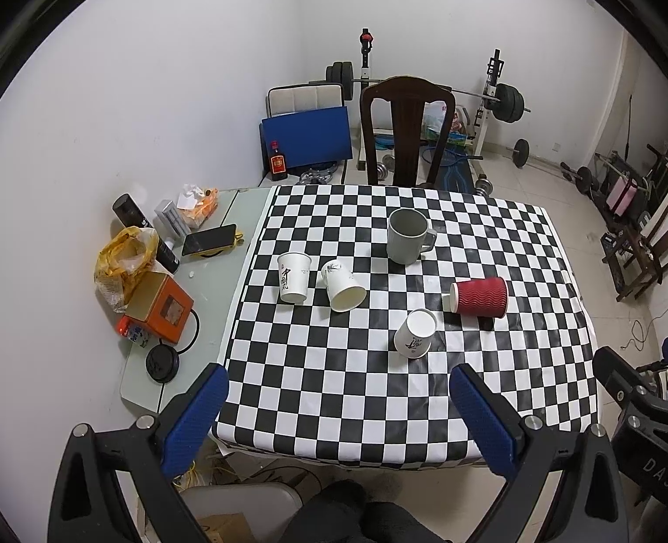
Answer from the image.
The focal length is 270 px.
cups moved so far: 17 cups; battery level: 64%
**Which lies at the greater depth: the yellow bag at 123,265 or the dark wooden chair at 405,129? Use a full sentence.**
In terms of distance to the camera, between the yellow bag at 123,265 and the dark wooden chair at 405,129 the larger belongs to the dark wooden chair.

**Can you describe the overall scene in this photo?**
A table with a checked cloth holds several cups and a mug, with two dark gripper arms reaching in from the near side. A wooden chair stands at the far side, with a barbell on a rack behind it. To the left, a pale surface against the wall holds a yellow bag, an orange box and other small items.

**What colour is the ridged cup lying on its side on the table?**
The ridged cup is red.

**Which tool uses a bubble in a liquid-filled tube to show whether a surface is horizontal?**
A spirit level

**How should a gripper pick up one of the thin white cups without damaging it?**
Close slowly around its sides with a light grip, so the thin wall doesn't crumple.

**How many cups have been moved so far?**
So far, 17 cups have been moved.

